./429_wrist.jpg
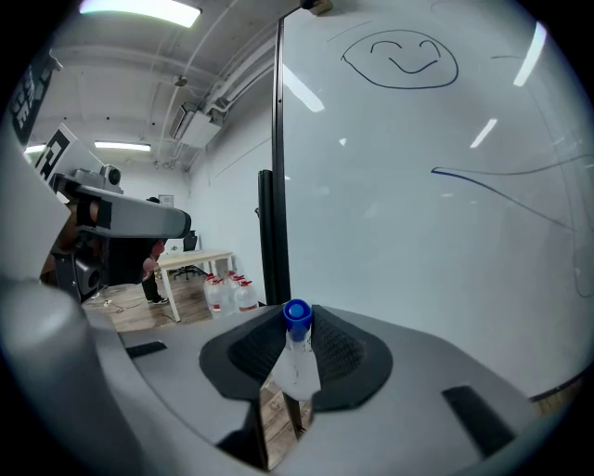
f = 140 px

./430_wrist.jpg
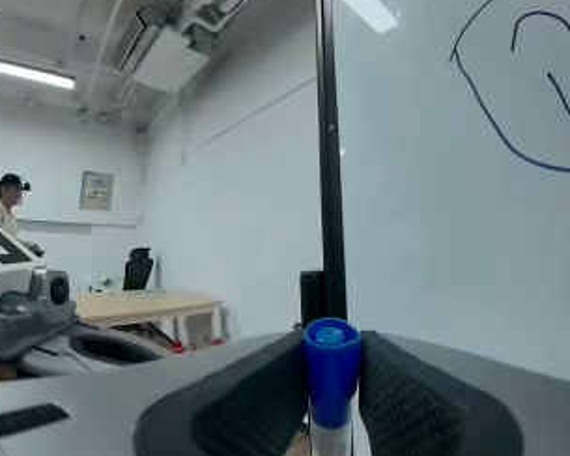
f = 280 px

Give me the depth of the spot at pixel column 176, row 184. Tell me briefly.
Roughly 10.5 ft.
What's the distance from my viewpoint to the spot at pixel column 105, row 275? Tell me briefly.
Estimated at 13.5 ft.
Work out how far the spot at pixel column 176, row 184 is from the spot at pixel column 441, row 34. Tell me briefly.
roughly 11.1 ft
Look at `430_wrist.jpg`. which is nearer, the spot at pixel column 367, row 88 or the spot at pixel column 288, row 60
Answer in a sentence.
The spot at pixel column 367, row 88 is closer.
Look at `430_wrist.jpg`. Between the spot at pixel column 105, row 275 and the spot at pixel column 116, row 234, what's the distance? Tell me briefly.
About 2.1 ft, straight-line.
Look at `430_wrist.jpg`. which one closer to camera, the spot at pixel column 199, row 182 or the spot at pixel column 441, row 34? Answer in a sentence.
The nearer one is the spot at pixel column 441, row 34.
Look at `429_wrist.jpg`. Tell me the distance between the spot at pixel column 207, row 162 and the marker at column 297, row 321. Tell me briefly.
Straight line: 11.9 ft.
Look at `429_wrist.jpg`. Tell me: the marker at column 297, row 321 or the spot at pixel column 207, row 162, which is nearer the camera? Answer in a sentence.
The marker at column 297, row 321 is closest.
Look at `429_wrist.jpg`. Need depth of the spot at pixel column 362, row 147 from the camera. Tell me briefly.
Looks like 0.4 ft.
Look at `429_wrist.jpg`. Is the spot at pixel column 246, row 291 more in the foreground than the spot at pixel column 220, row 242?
Yes.
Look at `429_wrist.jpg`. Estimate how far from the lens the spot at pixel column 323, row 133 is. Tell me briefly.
Around 0.4 ft.
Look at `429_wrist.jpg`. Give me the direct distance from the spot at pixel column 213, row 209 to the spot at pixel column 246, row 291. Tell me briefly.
Close to 6.0 ft.
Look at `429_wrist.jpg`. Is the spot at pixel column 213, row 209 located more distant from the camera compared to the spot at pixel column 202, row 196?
No.
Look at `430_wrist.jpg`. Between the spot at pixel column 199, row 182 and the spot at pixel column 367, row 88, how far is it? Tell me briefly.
Close to 8.9 ft.
